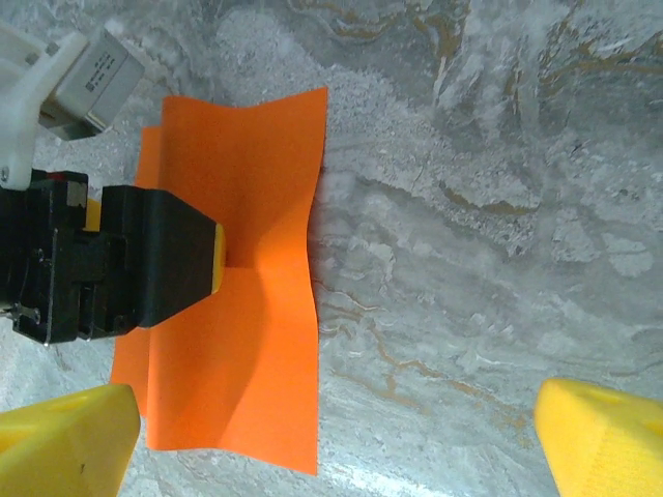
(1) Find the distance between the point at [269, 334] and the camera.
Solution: 21.4 cm.
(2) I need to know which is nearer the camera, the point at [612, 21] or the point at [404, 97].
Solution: The point at [612, 21].
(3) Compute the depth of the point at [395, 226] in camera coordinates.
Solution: 18.3 cm.
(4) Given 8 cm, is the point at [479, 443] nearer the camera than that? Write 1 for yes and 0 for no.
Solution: 0
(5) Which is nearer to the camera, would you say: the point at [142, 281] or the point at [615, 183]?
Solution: The point at [615, 183].
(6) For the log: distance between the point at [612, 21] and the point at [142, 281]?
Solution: 20.7 cm.
